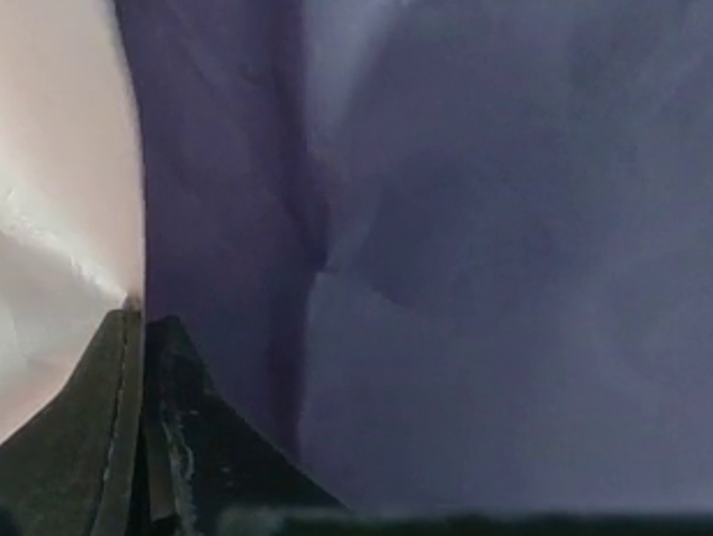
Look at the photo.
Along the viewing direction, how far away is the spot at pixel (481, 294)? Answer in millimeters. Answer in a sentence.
In camera coordinates, the spot at pixel (481, 294) has a depth of 141mm.
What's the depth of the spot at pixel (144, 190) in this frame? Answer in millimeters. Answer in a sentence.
The picture puts the spot at pixel (144, 190) at a depth of 154mm.
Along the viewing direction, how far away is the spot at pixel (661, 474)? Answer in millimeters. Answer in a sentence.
The scene depth at the spot at pixel (661, 474) is 140mm.
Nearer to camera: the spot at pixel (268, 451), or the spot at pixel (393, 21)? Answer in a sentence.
Of the spot at pixel (393, 21) and the spot at pixel (268, 451), the one nearer the lens is the spot at pixel (268, 451).
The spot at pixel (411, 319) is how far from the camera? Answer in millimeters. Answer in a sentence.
The depth of the spot at pixel (411, 319) is 145mm.
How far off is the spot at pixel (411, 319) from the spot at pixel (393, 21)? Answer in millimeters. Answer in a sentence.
distance from the spot at pixel (393, 21) to the spot at pixel (411, 319) is roughly 41mm
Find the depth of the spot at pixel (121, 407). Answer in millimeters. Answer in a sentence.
The spot at pixel (121, 407) lies at roughly 102mm from the camera.
